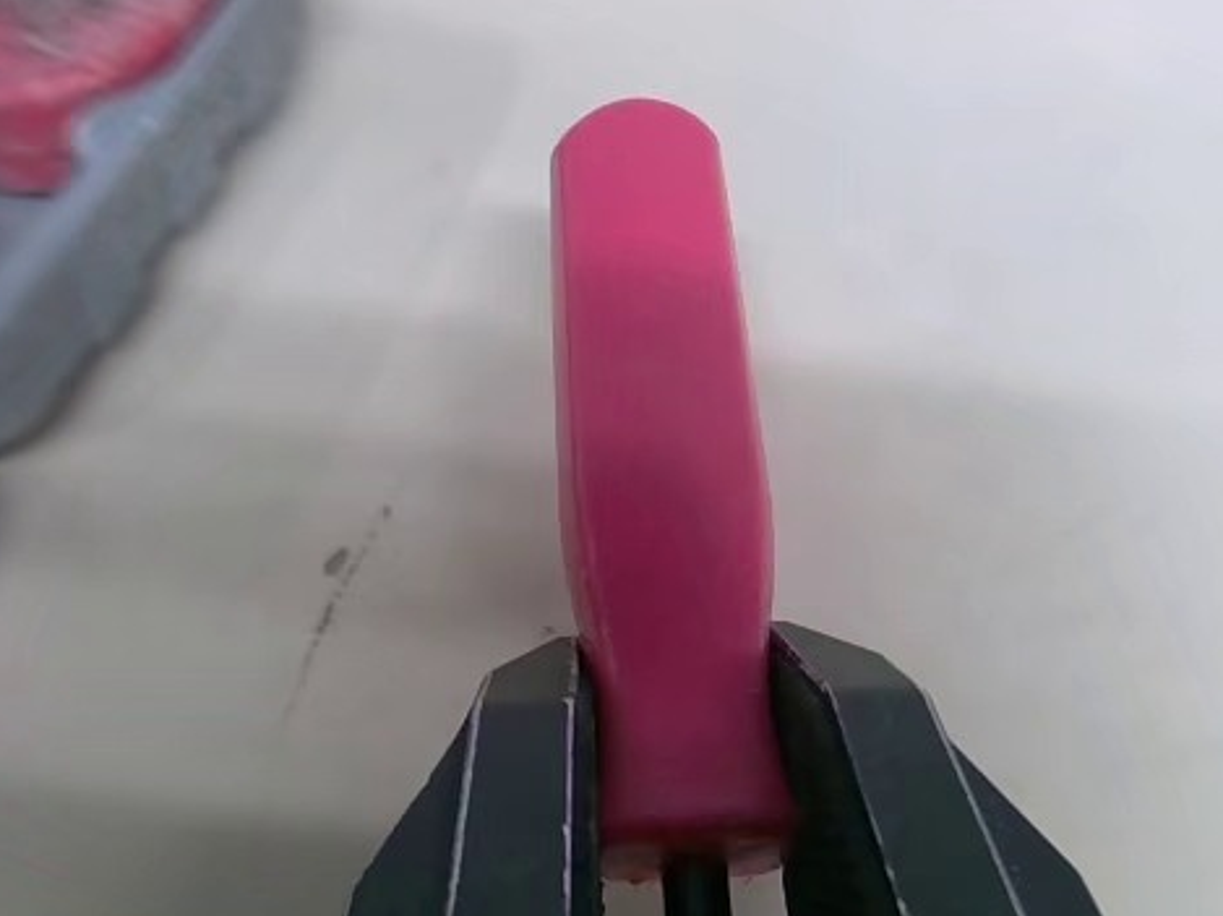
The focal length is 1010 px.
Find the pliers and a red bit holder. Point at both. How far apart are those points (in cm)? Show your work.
Pliers: pixel (689, 747), depth ≈ 8.2 cm
Red bit holder: pixel (661, 437), depth ≈ 9.5 cm
Difference in the image plane ≈ 2.7 cm
Depth difference = 9.5 - 8.2 = 1.3 cm
Distance = sqrt(difference in the image plane^2 + depth difference^2) = sqrt(2.7^2 + 1.3^2) = 3.0 cm
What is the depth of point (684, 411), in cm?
9.7
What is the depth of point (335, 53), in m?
0.18
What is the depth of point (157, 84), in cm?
14.8
